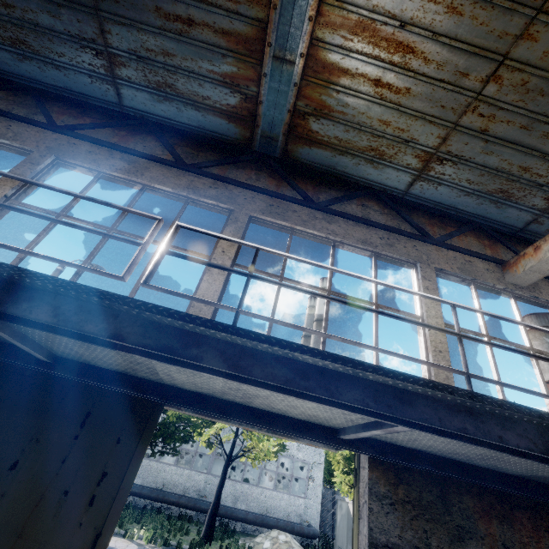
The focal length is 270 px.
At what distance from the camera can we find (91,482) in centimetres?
322

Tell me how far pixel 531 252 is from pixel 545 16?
13.0ft

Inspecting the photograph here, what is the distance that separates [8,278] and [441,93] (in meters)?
6.76

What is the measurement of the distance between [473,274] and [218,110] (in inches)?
266

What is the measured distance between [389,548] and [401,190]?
21.9 feet

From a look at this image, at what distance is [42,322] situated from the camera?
5.15 feet

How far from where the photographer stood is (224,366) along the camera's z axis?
5.31 ft

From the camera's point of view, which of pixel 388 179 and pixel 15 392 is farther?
pixel 388 179

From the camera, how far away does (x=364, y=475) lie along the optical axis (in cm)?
360

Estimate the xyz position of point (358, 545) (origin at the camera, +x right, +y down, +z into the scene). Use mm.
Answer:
(1021, 3270, 3316)

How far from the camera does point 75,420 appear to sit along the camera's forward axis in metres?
3.50

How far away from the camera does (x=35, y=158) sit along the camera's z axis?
5.38 meters

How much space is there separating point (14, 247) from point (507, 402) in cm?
320

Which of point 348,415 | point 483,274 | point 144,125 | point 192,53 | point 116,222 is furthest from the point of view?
point 144,125

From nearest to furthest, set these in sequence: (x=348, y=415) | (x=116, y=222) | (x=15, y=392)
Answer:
(x=348, y=415) < (x=15, y=392) < (x=116, y=222)

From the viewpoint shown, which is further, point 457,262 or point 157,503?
point 157,503

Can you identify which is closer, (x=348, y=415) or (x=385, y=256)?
(x=348, y=415)

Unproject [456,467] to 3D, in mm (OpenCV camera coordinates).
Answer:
(2288, 2417, 3445)

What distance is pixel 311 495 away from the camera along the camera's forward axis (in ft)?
71.8

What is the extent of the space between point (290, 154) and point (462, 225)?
184 inches

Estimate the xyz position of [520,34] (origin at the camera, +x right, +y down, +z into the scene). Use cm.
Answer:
(386, -376, 431)

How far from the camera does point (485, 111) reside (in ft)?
17.0

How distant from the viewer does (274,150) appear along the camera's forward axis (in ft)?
22.2
